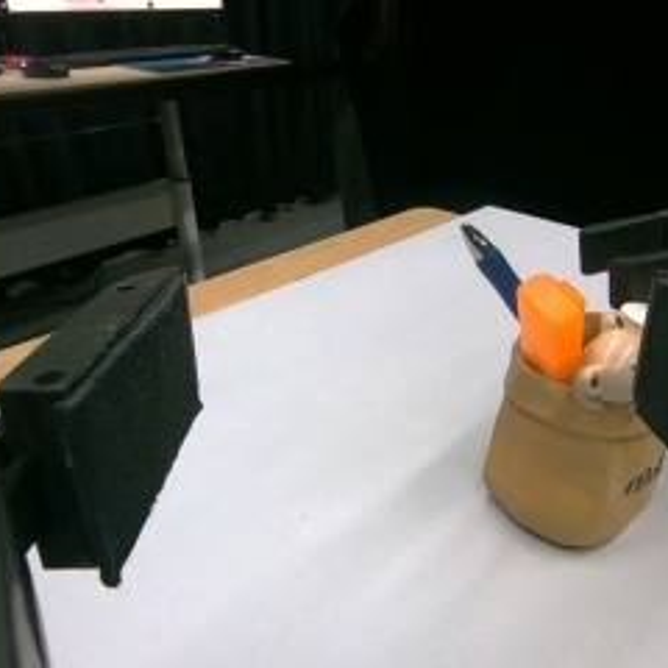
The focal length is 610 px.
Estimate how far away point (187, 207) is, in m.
1.817
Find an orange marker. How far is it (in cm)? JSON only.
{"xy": [552, 301], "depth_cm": 22.0}
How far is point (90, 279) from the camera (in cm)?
204.7
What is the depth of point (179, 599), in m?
0.246
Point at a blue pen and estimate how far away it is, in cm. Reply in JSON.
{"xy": [496, 271], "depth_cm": 26.1}
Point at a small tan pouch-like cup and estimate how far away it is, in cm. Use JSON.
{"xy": [574, 455], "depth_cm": 24.4}
